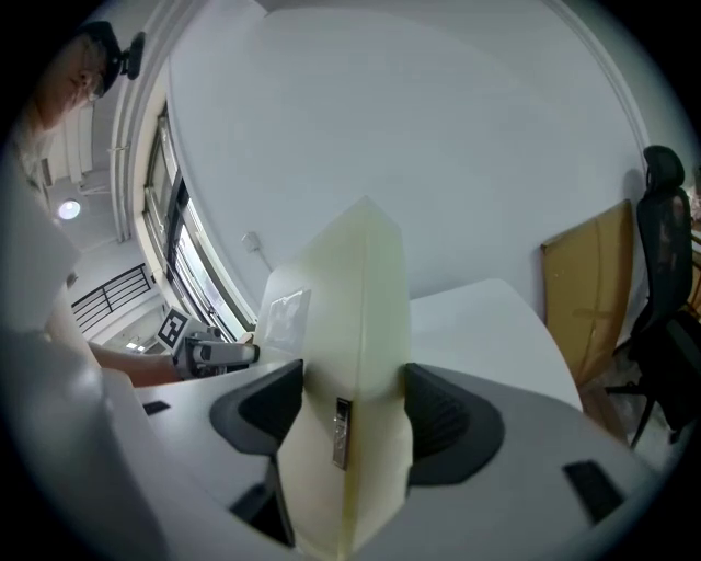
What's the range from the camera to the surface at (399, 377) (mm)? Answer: 87 millimeters
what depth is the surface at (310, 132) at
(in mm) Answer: 459 millimeters
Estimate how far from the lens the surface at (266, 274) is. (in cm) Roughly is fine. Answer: 81 centimeters
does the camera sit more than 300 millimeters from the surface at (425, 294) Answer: yes
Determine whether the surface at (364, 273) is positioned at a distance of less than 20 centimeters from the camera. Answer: yes
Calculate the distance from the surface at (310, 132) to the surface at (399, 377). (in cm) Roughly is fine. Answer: 71 centimeters
